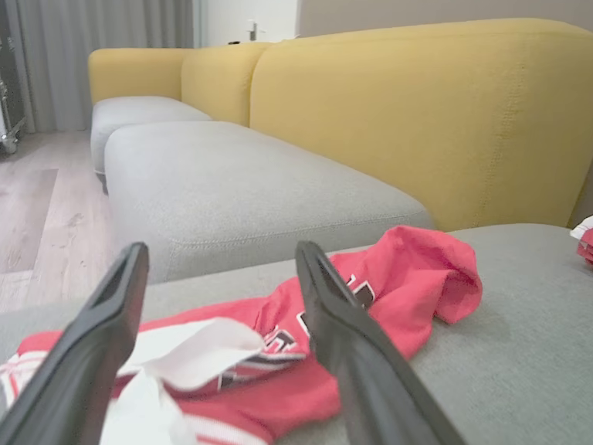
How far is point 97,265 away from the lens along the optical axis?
1.066 m

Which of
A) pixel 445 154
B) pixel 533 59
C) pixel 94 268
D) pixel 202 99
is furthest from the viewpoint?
pixel 202 99

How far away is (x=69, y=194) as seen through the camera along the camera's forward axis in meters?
1.578

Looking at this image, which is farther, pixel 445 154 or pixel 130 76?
pixel 130 76

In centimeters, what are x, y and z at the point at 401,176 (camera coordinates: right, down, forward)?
(23.0, -10.3, 90.8)

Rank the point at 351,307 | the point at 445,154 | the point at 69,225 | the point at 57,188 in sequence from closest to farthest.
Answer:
the point at 351,307
the point at 445,154
the point at 69,225
the point at 57,188

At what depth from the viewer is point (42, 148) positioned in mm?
2318

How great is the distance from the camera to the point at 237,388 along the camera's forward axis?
8.46 inches

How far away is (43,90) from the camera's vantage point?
278.6 centimetres

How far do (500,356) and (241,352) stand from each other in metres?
0.207

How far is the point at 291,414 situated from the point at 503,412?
140 millimetres

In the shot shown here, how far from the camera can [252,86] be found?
1584mm

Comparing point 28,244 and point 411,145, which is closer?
point 411,145

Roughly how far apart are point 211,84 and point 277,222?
1549mm

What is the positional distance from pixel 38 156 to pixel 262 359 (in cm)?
254.2

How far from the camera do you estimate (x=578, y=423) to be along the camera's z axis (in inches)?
10.34

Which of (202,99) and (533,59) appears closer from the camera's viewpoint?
(533,59)

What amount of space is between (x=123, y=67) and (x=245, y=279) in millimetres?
2495

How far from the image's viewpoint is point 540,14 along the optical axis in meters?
0.949

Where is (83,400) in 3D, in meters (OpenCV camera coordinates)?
(-0.036, 0.031, 0.059)

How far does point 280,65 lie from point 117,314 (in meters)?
1.429

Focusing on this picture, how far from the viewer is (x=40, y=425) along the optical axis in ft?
0.176

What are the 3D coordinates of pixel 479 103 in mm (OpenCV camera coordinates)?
(324, -214, 749)
